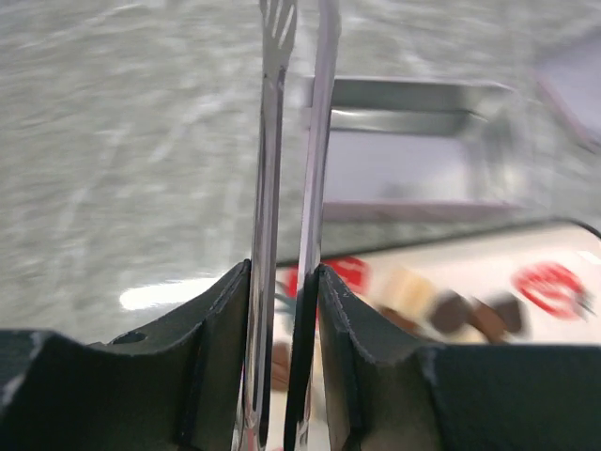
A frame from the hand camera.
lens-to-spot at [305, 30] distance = 39.0 cm.
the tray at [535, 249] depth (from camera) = 33.4 cm.
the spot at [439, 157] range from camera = 36.0 cm.
